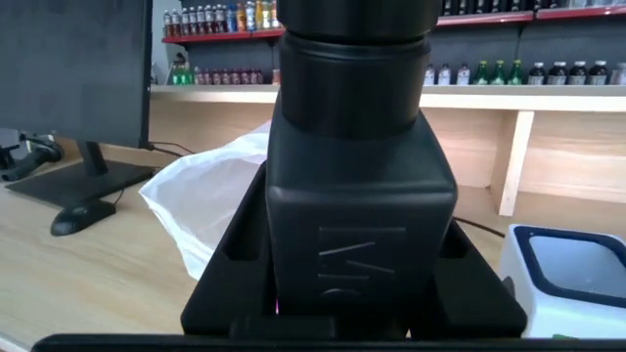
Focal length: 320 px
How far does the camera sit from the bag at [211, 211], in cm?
It's roughly 41.7 cm from the lens.
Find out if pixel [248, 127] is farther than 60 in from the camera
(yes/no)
No.
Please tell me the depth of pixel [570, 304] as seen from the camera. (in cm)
About 24.7 cm.
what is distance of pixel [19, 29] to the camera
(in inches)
24.9 in.
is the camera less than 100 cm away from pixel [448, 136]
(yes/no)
Yes.
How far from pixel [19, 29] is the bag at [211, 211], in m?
Somewhere around 0.604 m.
